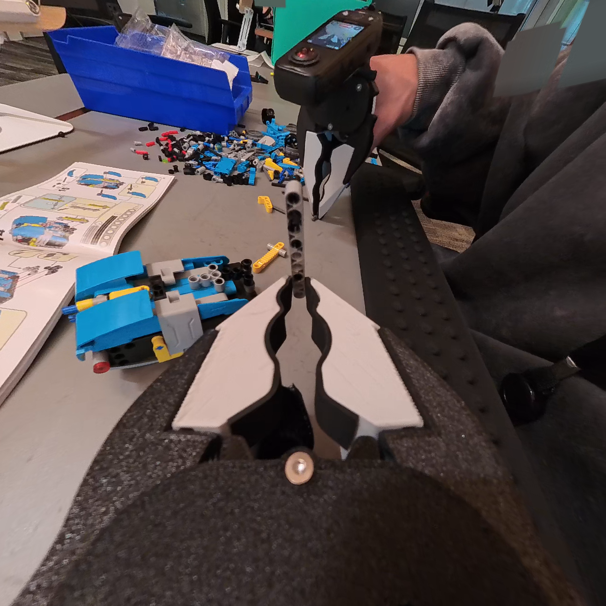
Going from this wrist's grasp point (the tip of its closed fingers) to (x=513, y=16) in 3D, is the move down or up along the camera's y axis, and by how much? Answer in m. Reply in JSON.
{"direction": "up", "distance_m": 1.029}

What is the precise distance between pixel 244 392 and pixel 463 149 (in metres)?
0.408

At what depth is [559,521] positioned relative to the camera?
15.0 cm

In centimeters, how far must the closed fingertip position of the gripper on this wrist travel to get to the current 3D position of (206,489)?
11.7

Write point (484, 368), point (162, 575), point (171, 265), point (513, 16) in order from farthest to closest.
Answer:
point (513, 16) > point (484, 368) > point (171, 265) > point (162, 575)

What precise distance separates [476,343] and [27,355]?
356mm

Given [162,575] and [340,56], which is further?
[340,56]

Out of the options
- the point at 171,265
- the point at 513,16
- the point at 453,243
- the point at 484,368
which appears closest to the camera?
the point at 171,265

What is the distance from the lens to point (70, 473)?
142 millimetres

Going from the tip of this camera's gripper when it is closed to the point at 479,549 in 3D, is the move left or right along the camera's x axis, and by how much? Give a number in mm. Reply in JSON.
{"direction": "right", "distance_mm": 29}

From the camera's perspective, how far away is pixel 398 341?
0.089 metres

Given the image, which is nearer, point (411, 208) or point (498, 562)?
point (498, 562)

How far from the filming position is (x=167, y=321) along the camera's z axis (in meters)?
0.164

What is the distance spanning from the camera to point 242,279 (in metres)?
0.213

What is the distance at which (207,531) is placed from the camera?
0.043m

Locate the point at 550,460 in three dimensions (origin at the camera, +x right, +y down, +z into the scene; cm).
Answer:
(15.7, 10.0, 16.1)

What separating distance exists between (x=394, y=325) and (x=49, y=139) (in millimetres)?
553

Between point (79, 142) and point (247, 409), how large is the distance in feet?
1.770

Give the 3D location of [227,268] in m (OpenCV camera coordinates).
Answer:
(-0.059, -0.027, 0.199)

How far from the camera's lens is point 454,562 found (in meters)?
0.040

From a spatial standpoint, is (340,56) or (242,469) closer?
(242,469)

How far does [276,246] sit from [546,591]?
0.943 ft

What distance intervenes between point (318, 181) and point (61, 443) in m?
0.341

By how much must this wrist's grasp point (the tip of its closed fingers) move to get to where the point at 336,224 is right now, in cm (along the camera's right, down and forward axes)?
(4.8, -9.8, 21.1)

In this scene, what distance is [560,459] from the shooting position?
0.156m

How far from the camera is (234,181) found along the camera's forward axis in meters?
0.388

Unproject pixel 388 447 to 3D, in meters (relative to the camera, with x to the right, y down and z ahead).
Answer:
(0.020, 0.034, 0.060)
